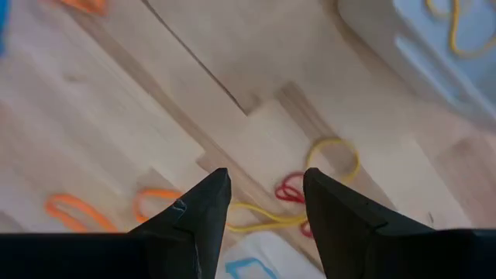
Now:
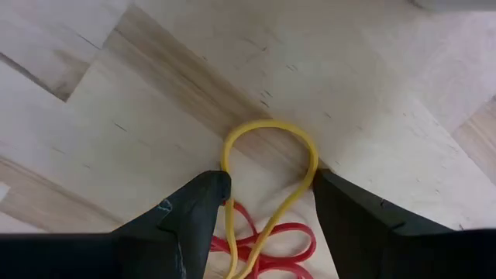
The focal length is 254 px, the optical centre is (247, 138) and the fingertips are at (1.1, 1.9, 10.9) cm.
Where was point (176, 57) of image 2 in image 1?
[304, 104]
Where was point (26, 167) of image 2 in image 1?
[218, 144]
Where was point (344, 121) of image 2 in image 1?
[376, 145]
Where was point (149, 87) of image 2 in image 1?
[288, 116]
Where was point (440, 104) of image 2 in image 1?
[426, 145]
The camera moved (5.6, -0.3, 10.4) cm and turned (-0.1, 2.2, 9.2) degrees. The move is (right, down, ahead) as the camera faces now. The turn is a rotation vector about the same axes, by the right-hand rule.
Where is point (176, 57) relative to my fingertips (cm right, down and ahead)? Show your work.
Match in image 1: (304, 104)
Lens distortion: small
With the camera's turn undone = (304, 104) rotated by (0.1, -2.2, -9.2) degrees = (288, 96)
Disparity in x = 288 - 176 = 112 px
Pixels from centre = 288 - 247 = 41 px
Depth = (focal length * move right - pixels from centre * move ahead) / disparity = (254 * 5.6 - 41 * 10.4) / 112 = (1422.4 - 426.4) / 112 = 996 / 112 = 8.9 cm
Right of the camera = (x - centre x) * depth / focal length = (176 - 247) * 8.9 / 254 = -2.5 cm
Down from the camera = (y - centre y) * depth / focal length = (57 - 138) * 8.9 / 254 = -2.8 cm
Offset = (right, down, depth) - fingertips = (-2.5, -2.8, 8.9) - (1.1, 1.9, 10.9) = (-3.6, -4.7, -2.0) cm
If I closed now, would that point be between the fingertips? no
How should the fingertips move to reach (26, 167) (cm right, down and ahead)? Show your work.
Match in image 1: (218, 144)
Lens distortion: small
With the camera's turn undone = (218, 144) rotated by (0.1, -2.2, -9.2) degrees = (209, 149)
Disparity in x = 209 - 26 = 183 px
Pixels from centre = 209 - 247 = -38 px
Depth = (focal length * move right - pixels from centre * move ahead) / disparity = (254 * 5.6 - (-38) * 10.4) / 183 = (1422.4 - (-395.2)) / 183 = 1817.6 / 183 = 9.9 cm
Right of the camera: about -8.8 cm
Down from the camera: about 1.2 cm
Offset = (right, down, depth) - fingertips = (-8.8, 1.2, 9.9) - (1.1, 1.9, 10.9) = (-9.9, -0.7, -1.0) cm
If I closed now, would that point be between the fingertips? no
